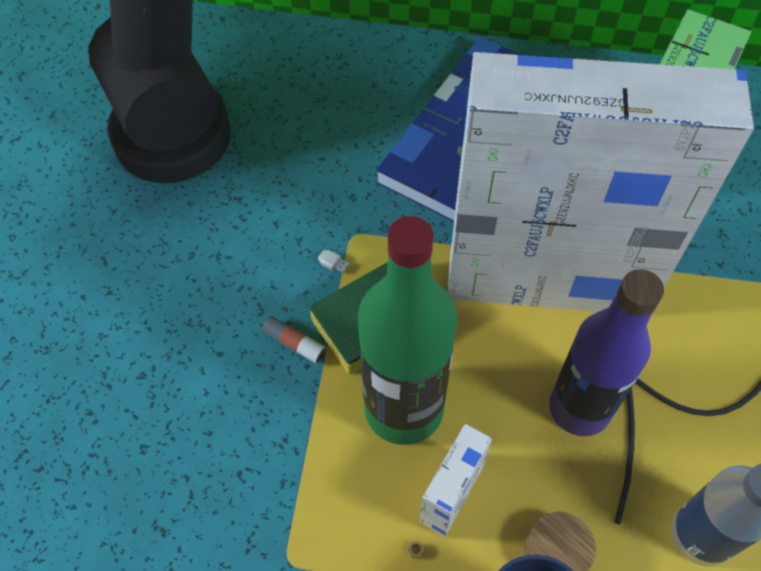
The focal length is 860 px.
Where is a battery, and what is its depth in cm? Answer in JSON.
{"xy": [294, 339], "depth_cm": 83.7}
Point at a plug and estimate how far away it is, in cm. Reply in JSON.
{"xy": [333, 261], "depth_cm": 88.9}
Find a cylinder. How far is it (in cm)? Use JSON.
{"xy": [562, 540], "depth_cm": 73.2}
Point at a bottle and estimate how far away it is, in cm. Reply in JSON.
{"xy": [606, 357], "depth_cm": 67.3}
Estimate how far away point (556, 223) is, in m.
0.739
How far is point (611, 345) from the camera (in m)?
0.665
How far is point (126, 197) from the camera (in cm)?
94.5
